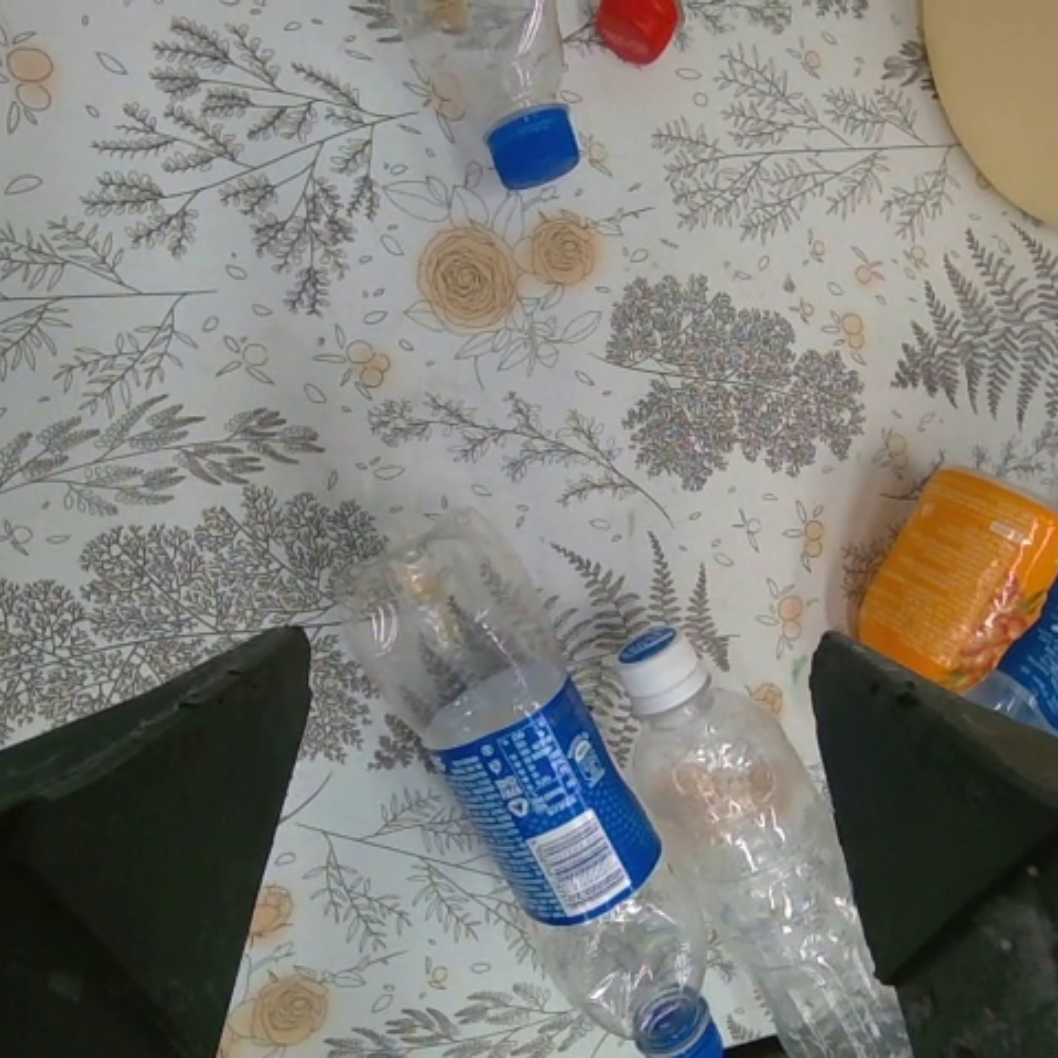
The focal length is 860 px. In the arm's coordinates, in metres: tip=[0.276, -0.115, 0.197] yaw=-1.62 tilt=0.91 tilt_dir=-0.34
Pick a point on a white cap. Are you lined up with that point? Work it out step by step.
White cap: pixel (662, 671)
Where the gripper would land if it went straight down: (403, 591)
Gap right in the picture ≈ 0.093 m
Gap up in the picture ≈ -0.029 m
Picture right, in the arm's axes = (cos(yaw), sin(yaw)) = (cos(-1.62), sin(-1.62)) = (-0.049, -0.999)
Picture up, in the arm's axes = (-sin(yaw), cos(yaw)) = (0.999, -0.049)
Move = gap right × picture right + gap up × picture up = 0.093 × (-0.049, -0.999) + (-0.029) × (0.999, -0.049) = (-0.034, -0.091) m
Target = tip + move = (0.276, -0.115) + (-0.034, -0.091) = (0.242, -0.206) m
Length of the move = √((-0.034)² + (-0.091)²) = 0.097 m
Lined up (within 0.02 m)? 0.097 ≥ 0.02, so no
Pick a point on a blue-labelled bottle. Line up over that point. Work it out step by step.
Blue-labelled bottle: pixel (446, 622)
Where the gripper would land if it went straight down: (403, 591)
Gap right in the picture ≈ 0.015 m
Gap up in the picture ≈ -0.011 m
Picture right, in the arm's axes = (cos(yaw), sin(yaw)) = (cos(-1.62), sin(-1.62)) = (-0.049, -0.999)
Picture up, in the arm's axes = (-sin(yaw), cos(yaw)) = (0.999, -0.049)
Move = gap right × picture right + gap up × picture up = 0.015 × (-0.049, -0.999) + (-0.011) × (0.999, -0.049) = (-0.012, -0.014) m
Target = tip + move = (0.276, -0.115) + (-0.012, -0.014) = (0.264, -0.129) m
Length of the move = √((-0.012)² + (-0.014)²) = 0.018 m
Already lined up (within 0.02 m)? 0.018 < 0.02, so yes
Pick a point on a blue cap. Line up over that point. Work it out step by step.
Blue cap: pixel (534, 148)
Where the gripper would land if it went straight down: (403, 591)
Gap right in the picture ≈ 0.041 m
Gap up in the picture ≈ 0.151 m
Picture right, in the arm's axes = (cos(yaw), sin(yaw)) = (cos(-1.62), sin(-1.62)) = (-0.049, -0.999)
Picture up, in the arm's axes = (-sin(yaw), cos(yaw)) = (0.999, -0.049)
Move = gap right × picture right + gap up × picture up = 0.041 × (-0.049, -0.999) + 0.151 × (0.999, -0.049) = (0.149, -0.048) m
Target = tip + move = (0.276, -0.115) + (0.149, -0.048) = (0.425, -0.163) m
Length of the move = √(0.149² + (-0.048)²) = 0.157 m
Already lined up (within 0.02 m)? 0.157 ≥ 0.02, so no
